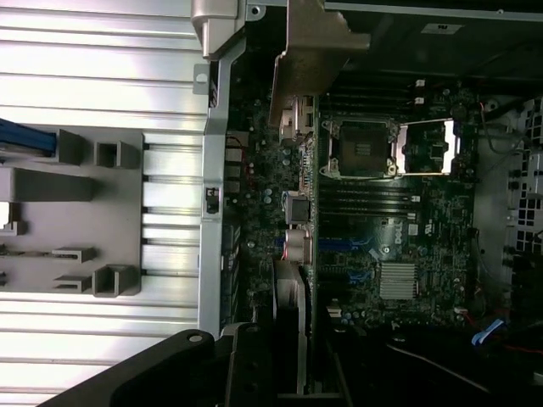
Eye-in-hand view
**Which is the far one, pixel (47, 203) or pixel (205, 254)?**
pixel (47, 203)

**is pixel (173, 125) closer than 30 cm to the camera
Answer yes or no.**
No

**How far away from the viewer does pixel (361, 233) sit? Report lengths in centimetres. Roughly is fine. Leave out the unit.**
41

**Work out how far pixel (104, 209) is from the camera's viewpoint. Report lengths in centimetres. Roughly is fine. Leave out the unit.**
41

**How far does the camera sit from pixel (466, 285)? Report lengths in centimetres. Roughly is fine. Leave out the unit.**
41

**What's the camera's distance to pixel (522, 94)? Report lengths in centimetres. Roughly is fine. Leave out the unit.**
42

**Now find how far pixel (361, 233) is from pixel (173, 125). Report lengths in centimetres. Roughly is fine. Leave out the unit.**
27

